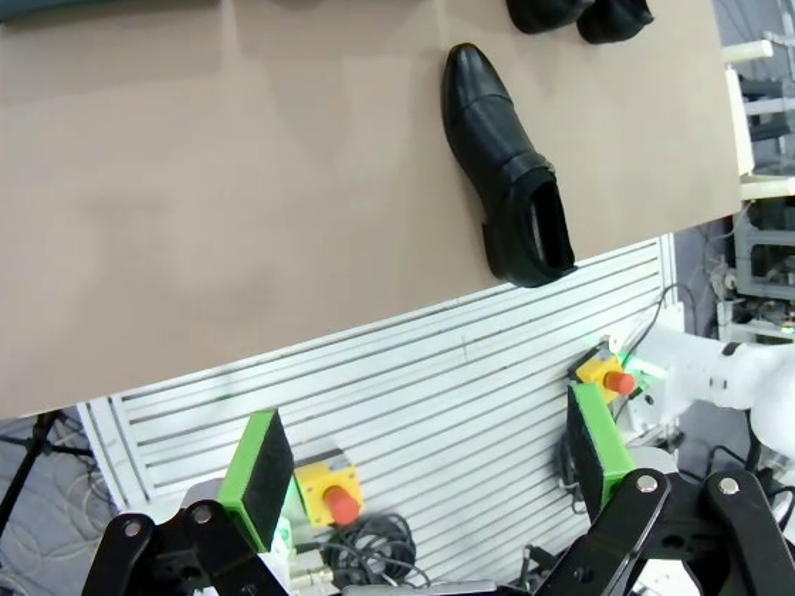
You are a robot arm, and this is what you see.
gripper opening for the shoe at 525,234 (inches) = 3.0
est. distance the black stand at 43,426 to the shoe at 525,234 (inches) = 36.9
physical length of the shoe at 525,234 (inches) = 10.7
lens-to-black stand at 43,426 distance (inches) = 30.0
